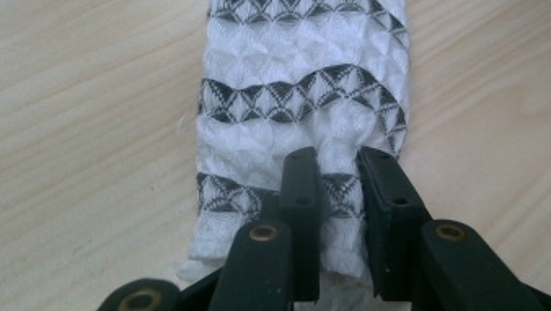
Operator: Compare the spot at (440, 144) with the spot at (357, 282): which one is closer to the camera? Use a full sentence.
Robot: Of the spot at (440, 144) and the spot at (357, 282), the shallower in depth is the spot at (357, 282).
Operator: How far back from the lens is the spot at (509, 152)? Use a full sentence.
Robot: By my estimate, the spot at (509, 152) is 12.7 centimeters from the camera.
Operator: What's the 3D distance the spot at (440, 144) to the spot at (454, 253)? Use a full sentence.
Robot: Going straight from the spot at (440, 144) to the spot at (454, 253) covers 7.8 centimeters.
